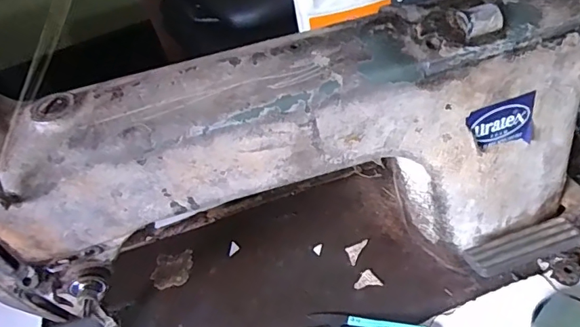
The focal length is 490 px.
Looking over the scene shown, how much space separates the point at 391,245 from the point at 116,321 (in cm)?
25.7

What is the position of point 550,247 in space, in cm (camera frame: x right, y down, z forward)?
(19.9, 6.4, 35.9)

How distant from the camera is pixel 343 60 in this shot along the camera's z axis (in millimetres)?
281

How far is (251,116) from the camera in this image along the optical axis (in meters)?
0.27

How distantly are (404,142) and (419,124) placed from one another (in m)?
0.01

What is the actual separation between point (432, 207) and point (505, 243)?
0.06m

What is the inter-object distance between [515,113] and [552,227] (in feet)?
0.38

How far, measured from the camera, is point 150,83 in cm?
27.8

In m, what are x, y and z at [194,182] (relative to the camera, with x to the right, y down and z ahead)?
(-0.056, 0.011, 0.288)

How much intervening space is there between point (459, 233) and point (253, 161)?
195mm

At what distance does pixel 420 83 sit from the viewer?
0.28 meters

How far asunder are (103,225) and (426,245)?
27.8 cm

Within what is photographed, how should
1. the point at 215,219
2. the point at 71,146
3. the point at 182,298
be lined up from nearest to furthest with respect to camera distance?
the point at 71,146
the point at 182,298
the point at 215,219

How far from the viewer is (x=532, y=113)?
32.1cm

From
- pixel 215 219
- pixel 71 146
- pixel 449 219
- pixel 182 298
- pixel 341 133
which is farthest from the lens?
pixel 215 219

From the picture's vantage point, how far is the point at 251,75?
27.7 cm

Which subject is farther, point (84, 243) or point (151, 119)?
point (84, 243)

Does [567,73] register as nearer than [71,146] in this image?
No

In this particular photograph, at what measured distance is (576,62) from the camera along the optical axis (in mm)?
305

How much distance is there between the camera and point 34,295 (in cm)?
32.2

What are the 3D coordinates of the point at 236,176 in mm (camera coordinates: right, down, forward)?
(-32, 8, 294)

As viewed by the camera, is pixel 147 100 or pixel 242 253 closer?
pixel 147 100

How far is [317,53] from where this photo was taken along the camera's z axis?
283 millimetres
